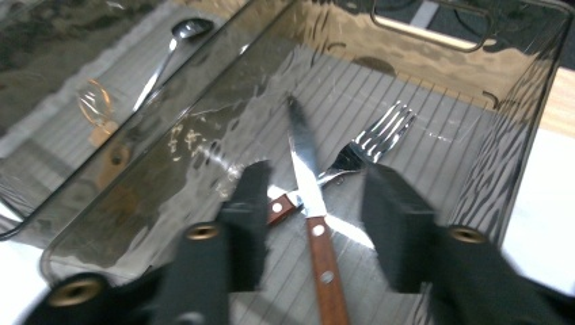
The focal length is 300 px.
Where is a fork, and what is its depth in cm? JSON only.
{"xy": [377, 138], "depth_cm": 22.0}
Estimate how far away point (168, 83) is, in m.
0.164
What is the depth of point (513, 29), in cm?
18.5
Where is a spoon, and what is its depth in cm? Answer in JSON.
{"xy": [193, 27], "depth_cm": 28.6}
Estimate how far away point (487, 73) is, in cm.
21.3
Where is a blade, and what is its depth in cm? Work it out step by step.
Pixel: (303, 145)
Edges: (291, 158), (314, 154)
Size in the image = √((314 − 291)² + (158 − 154)²) = 23 px
Real size ≈ 1.7 cm
Depth = focal length × real size / size in the image = 300 × 1.7 / 23 = 22.2 cm
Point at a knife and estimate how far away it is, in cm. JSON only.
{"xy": [324, 262], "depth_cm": 17.6}
